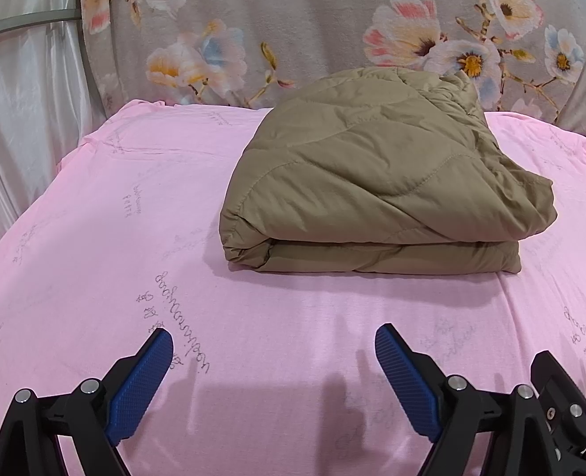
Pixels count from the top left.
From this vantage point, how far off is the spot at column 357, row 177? Around 15.6 centimeters.
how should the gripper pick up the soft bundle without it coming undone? pinch it firmly through several layers and lift slowly so the folds stay together.
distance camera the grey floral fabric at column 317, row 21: Around 43.8 centimeters.
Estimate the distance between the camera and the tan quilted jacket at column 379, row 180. Around 15.0 centimeters.
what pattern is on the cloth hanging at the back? it has big flowers printed on a greyish background.
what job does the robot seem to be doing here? it looks like it's folding or handling a piece of clothing laid out on a covered surface.
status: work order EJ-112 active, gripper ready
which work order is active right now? the active work order is EJ-112.
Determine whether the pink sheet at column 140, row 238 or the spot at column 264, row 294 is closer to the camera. The spot at column 264, row 294.
